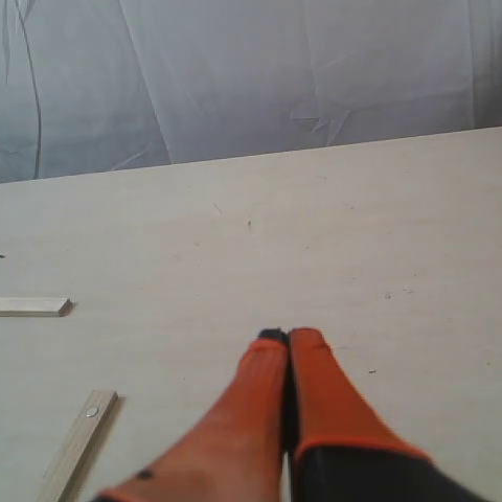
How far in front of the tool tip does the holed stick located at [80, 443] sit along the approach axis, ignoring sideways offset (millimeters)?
174 mm from the fingertips.

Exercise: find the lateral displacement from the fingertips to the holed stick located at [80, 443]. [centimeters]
My estimate is 14 cm left.

